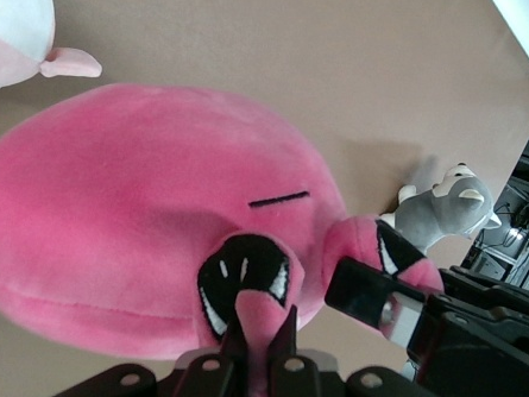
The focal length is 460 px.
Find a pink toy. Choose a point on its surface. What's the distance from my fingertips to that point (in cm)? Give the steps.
Where the fingertips would meet: pixel (263, 348), depth ≈ 16.4 cm
Pink toy: pixel (139, 215), depth ≈ 18.8 cm
Ahead = object depth - fingertip depth = 18.8 - 16.4 = 2.4 cm
Right of the fingertips ≈ -5.2 cm
Down from the fingertips ≈ -4.5 cm
Straight-line distance = sqrt(ahead^2 + right^2 + down^2) = sqrt(2.4^2 + (-5.2)^2 + (-4.5)^2) = 7.3 cm
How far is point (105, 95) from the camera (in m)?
0.21
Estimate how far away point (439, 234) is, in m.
0.81
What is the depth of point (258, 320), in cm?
13.9
